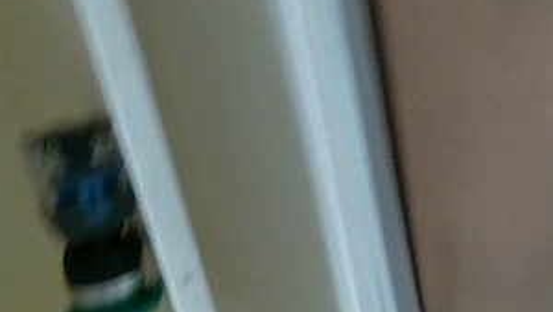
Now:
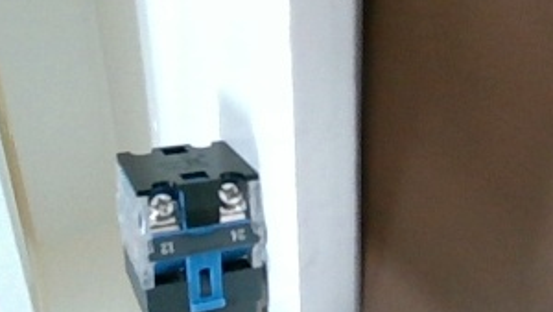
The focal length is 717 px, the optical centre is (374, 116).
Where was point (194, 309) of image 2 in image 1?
moved
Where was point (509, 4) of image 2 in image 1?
out of view
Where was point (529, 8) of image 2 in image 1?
out of view
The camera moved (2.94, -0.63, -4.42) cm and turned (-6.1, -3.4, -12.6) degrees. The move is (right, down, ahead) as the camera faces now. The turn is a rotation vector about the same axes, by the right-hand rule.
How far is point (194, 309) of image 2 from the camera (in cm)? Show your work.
Match in image 1: it moved, so can't triangulate
Depth by eye: about 19.6 cm
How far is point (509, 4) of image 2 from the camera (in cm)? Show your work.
Match in image 1: out of view, so can't triangulate
Depth by eye: about 22.3 cm
